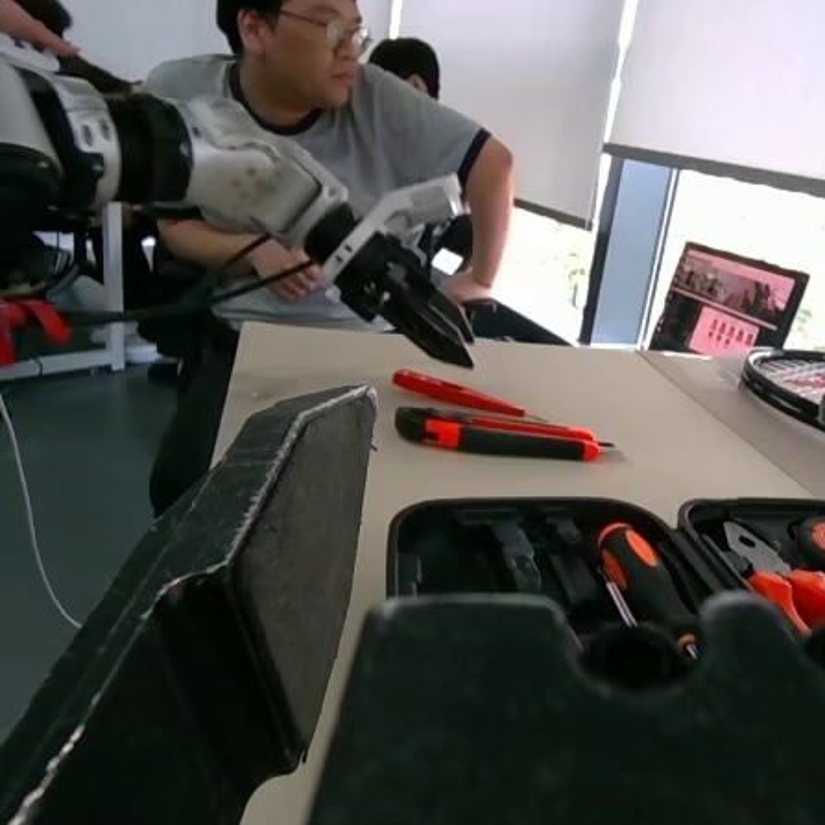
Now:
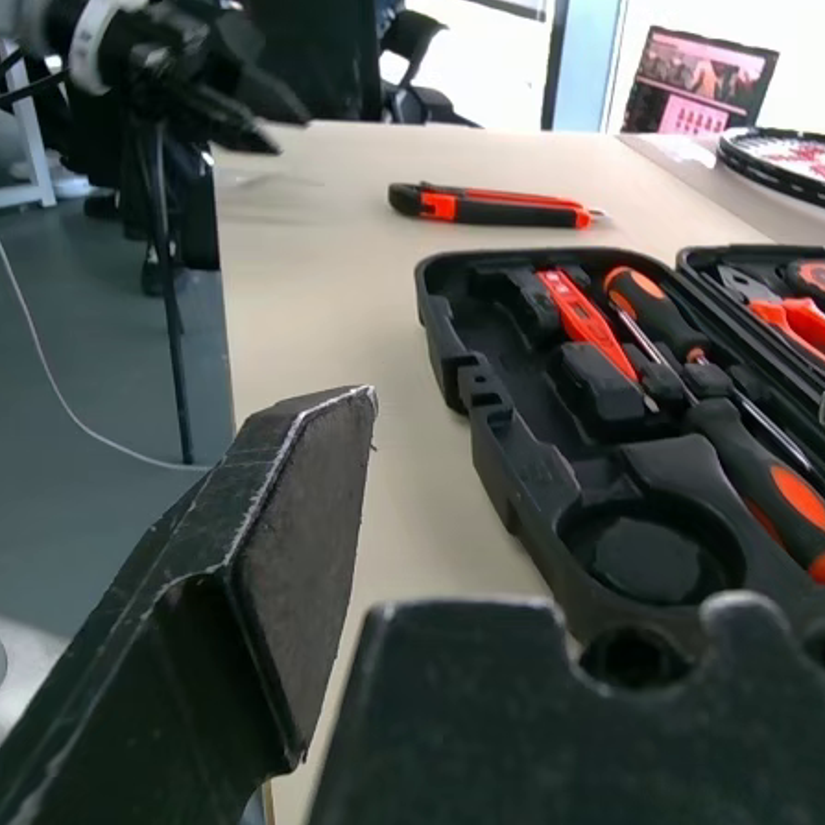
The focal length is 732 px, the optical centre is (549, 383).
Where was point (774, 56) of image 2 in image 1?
[804, 278]
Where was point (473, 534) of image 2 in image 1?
out of view
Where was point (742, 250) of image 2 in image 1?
[753, 503]
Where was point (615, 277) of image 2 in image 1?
[608, 535]
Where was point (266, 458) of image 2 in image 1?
on the gripper
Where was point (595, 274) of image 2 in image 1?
[587, 529]
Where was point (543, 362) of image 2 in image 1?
hidden
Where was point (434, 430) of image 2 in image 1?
hidden
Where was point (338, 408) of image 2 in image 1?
on the gripper
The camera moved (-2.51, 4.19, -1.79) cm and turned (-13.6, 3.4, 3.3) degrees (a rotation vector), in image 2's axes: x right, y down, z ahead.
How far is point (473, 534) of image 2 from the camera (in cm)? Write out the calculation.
In image 1: out of view, so can't triangulate
Depth ≈ 24.1 cm
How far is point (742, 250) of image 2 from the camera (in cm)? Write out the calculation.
In image 1: (753, 503)
Lens distortion: small
With the camera's turn undone = (753, 503) rotated by (13.6, -3.4, -3.3) degrees = (707, 317)
Parallax in y = 317 − 250 = 67 px
Pixels from centre = 317 − 383 = -66 px
Depth = (focal length × move down − pixels from centre × move ahead) / parallax = (732 × 4.19 − (-66) × (-1.79)) / 67 = (3067.08 − 118.14) / 67 = 2948.94 / 67 = 44.0 cm
